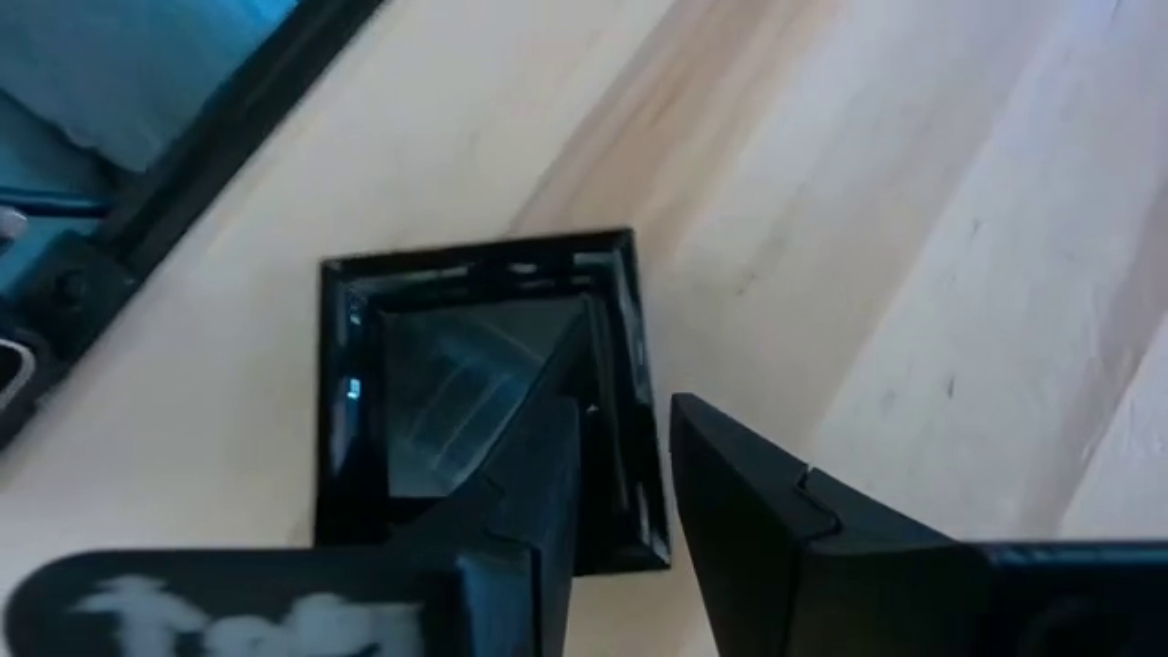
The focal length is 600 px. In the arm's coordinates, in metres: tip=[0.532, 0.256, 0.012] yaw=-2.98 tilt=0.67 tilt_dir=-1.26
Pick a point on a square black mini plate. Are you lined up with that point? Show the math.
Square black mini plate: at (457, 365)
Where the gripper would land if lowered vertically: (639, 426)
Offset right in the image: about -0.034 m
Offset up in the image: about 0.013 m
Image right, in the arm's axes = (cos(yaw), sin(yaw)) = (cos(-2.98), sin(-2.98)) = (-0.987, -0.161)
Image up, in the arm's axes = (-sin(yaw), cos(yaw)) = (0.161, -0.987)
Move = offset right * image right + offset up * image up = -0.034 * (-0.987, -0.161) + 0.013 * (0.161, -0.987) = (0.036, -0.007) m
Goal = tip + move = (0.532, 0.256) + (0.036, -0.007) = (0.568, 0.249) m
Distance to move = sqrt(0.036^2 + (-0.007)^2) = 0.037 m
Lined up (within 0.02 m)? 0.037 >= 0.02, so no
